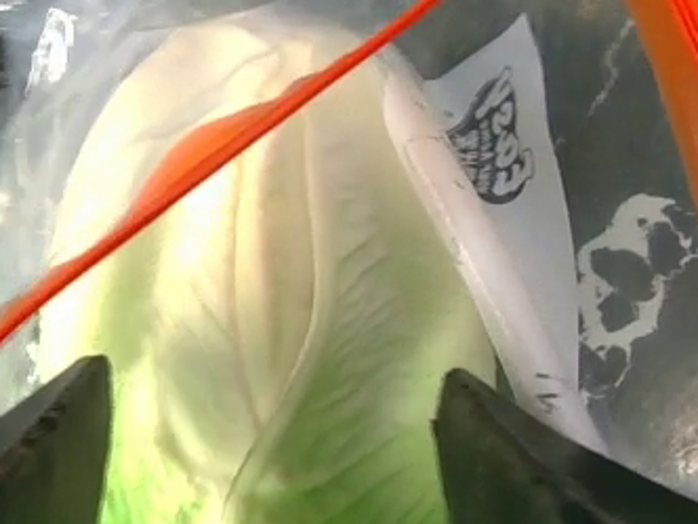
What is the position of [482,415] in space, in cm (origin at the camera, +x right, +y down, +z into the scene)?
(1.9, 2.2, 11.8)

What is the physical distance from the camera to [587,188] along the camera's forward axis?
215 mm

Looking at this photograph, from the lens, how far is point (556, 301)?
223 mm

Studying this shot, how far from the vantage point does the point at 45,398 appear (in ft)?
0.39

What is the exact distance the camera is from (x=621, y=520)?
3.18 inches

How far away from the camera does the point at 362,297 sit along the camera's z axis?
0.14 m

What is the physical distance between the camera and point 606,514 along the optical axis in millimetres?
82

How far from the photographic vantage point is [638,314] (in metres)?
0.21

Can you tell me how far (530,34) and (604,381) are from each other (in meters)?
0.09

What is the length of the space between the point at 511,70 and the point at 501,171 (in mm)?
26

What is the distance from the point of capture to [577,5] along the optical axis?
0.678ft

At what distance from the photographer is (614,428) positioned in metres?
0.22

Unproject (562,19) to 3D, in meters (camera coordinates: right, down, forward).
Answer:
(0.052, -0.060, 0.209)

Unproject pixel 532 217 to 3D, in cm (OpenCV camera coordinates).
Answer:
(4.8, -1.1, 22.1)
